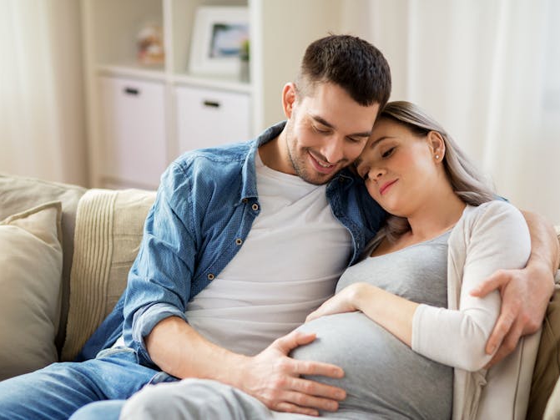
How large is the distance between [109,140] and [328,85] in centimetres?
236

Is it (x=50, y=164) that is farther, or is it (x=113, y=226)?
(x=50, y=164)

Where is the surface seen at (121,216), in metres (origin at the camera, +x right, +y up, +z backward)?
(-0.40, -0.02, -2.06)

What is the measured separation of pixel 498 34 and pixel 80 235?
1696 millimetres

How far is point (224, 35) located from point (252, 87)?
16.6 inches

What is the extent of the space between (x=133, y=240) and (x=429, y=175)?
754 millimetres

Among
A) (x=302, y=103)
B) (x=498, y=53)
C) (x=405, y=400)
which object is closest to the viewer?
(x=405, y=400)

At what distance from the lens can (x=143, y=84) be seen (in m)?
3.70

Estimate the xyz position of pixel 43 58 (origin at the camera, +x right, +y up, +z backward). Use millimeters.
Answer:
(-1061, 683, -3680)

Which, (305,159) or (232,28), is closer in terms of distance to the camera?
(305,159)

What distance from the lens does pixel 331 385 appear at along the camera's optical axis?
1558mm

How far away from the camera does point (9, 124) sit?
142 inches

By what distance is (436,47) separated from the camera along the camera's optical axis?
3.12 metres

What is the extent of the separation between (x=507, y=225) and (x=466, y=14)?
1.57 meters

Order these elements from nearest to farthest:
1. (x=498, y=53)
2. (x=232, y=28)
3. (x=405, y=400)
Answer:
(x=405, y=400) < (x=498, y=53) < (x=232, y=28)

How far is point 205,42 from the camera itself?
359cm

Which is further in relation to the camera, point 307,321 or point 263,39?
point 263,39

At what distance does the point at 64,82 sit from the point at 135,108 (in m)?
0.40

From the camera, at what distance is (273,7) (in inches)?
126

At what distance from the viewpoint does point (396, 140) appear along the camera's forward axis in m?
1.80

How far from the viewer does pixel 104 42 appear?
386 cm

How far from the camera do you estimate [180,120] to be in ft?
11.8

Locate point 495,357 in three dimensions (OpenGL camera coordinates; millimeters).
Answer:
(413, -284, -1565)
